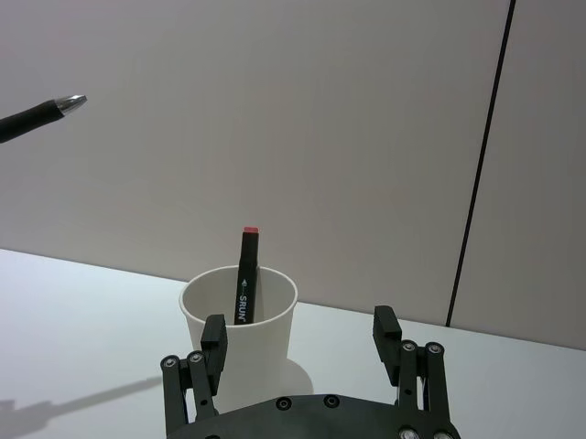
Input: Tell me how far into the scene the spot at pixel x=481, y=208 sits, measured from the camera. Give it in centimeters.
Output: 35.9 centimeters
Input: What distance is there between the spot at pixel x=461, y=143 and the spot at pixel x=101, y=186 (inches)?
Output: 17.5 inches
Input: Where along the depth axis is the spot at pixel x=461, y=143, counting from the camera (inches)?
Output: 13.5 inches
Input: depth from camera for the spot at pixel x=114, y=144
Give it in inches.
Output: 18.0 inches
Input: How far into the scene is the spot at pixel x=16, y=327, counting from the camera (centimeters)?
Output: 40.9 centimeters
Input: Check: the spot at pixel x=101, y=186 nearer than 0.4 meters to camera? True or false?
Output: false
